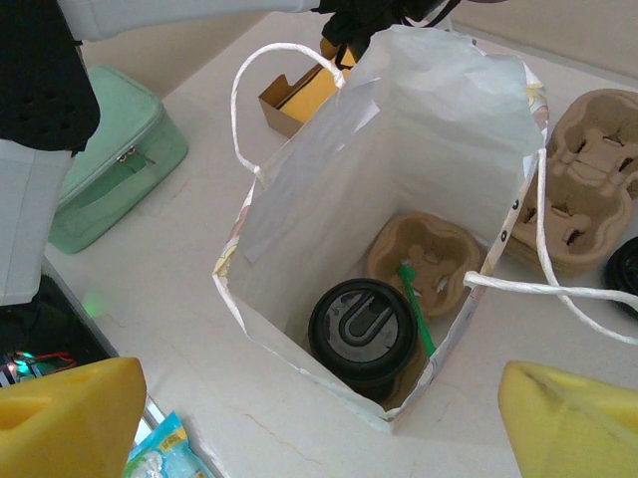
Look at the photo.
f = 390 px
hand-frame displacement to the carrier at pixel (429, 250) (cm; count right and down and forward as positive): (12, 14, 33)
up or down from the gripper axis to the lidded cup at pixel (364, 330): down
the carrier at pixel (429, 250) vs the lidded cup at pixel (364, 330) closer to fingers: lidded cup
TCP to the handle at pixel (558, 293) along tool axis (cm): 5
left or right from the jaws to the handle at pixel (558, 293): right
